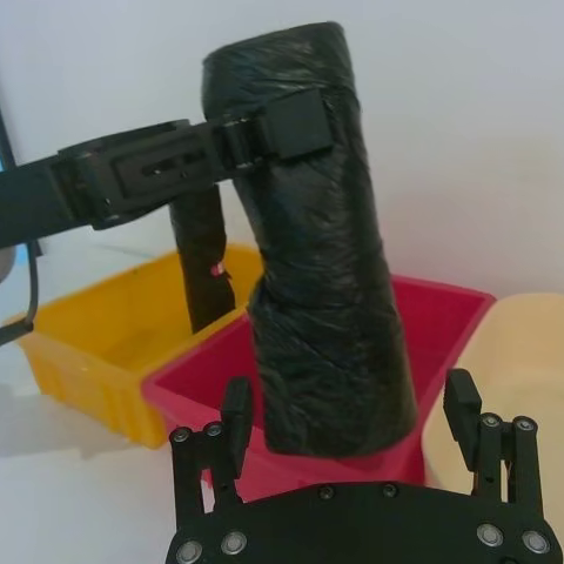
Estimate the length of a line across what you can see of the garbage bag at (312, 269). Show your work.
Real size: about 15.6 cm
Opposite edges: (268, 35), (347, 455)
Size in the image = sqrt((347 - 268)^2 + (455 - 35)^2) = 427 px
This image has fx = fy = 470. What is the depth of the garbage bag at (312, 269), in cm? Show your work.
Depth = focal length * real size / size in the image = 470 * 15.6 / 427 = 17.2 cm
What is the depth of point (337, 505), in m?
0.108
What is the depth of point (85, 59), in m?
0.657
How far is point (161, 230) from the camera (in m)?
0.706
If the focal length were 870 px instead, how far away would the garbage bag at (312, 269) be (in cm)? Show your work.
Depth = focal length * real size / size in the image = 870 * 15.6 / 427 = 31.8 cm
